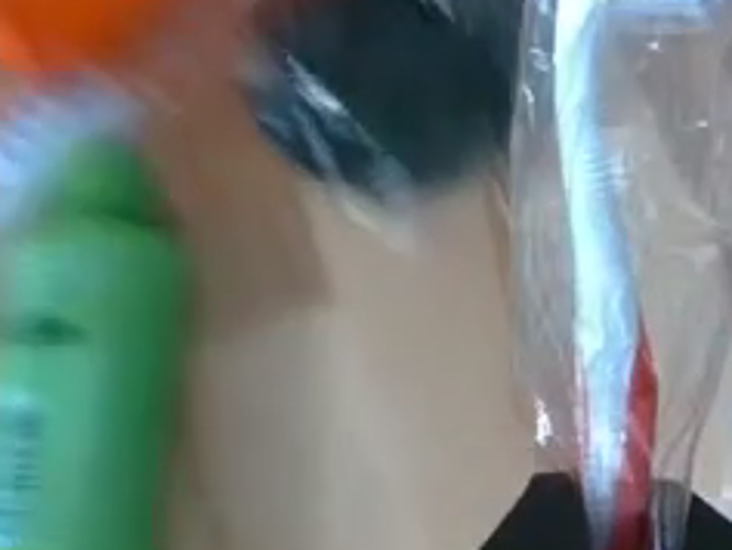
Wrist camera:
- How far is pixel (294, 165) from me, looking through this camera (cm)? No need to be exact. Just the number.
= 26
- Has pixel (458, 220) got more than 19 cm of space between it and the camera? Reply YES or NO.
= YES
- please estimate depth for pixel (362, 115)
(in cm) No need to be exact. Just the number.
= 26
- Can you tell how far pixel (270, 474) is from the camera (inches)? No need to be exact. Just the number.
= 9
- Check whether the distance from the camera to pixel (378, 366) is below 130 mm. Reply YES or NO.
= NO
